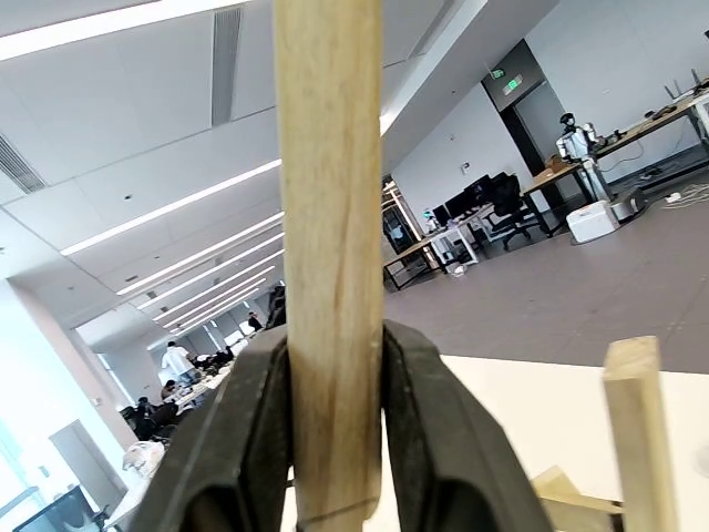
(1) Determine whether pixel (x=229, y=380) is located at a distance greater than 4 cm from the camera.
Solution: Yes.
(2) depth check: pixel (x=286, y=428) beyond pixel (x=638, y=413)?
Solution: No.
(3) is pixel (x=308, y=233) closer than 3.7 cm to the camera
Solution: No.
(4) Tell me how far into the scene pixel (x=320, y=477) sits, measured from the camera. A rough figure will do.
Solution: 8 cm.
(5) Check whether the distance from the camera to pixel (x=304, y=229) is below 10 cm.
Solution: Yes.
